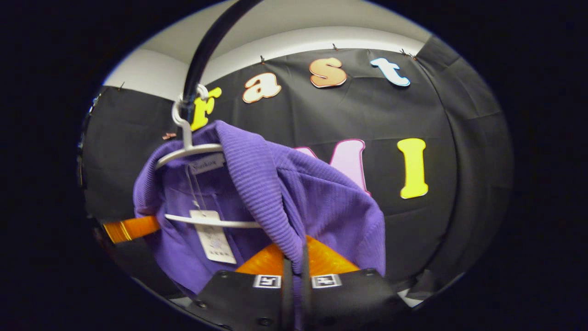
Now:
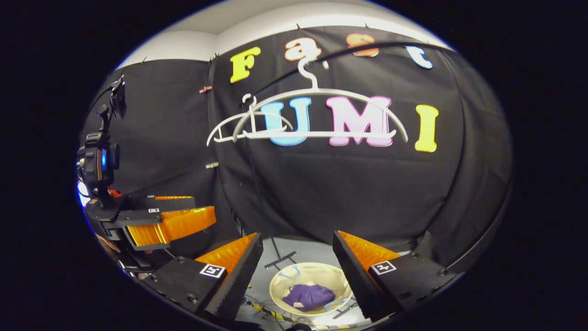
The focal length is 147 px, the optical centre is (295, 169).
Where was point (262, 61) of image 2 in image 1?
[221, 105]
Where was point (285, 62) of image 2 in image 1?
[243, 106]
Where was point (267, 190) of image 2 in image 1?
hidden
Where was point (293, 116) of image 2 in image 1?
hidden
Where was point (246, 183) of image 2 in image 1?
hidden
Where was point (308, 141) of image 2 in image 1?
hidden
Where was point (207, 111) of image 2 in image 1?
hidden
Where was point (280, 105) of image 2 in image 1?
hidden
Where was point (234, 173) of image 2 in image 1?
hidden
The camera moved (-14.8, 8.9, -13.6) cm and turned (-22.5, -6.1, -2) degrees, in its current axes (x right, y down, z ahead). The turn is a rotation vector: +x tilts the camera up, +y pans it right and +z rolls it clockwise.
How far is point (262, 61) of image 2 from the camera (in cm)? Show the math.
Same point in image 1: (221, 105)
Lens distortion: too large to triangulate
Estimated depth ≈ 70.0 cm
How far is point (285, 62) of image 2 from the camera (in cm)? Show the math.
Same point in image 1: (243, 106)
Lens distortion: too large to triangulate
Estimated depth ≈ 67.2 cm
